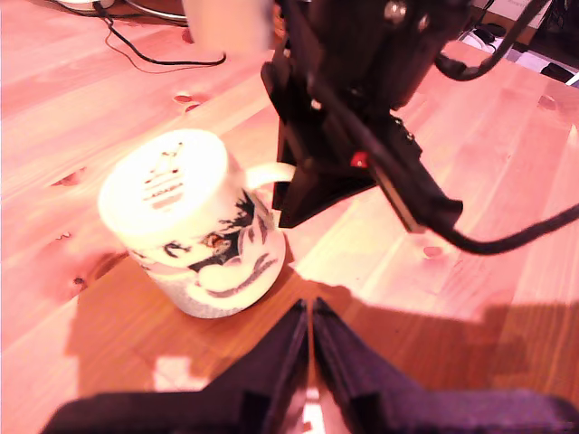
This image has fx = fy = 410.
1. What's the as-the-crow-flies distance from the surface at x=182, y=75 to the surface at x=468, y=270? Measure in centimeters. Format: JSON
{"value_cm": 34.6}
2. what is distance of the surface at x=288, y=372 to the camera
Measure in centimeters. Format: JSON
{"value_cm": 9.0}
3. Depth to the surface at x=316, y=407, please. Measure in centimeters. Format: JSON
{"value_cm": 23.3}
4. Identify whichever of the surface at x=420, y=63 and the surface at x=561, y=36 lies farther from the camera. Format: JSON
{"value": "surface at x=561, y=36"}
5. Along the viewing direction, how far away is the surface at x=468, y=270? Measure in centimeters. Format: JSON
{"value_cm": 31.8}
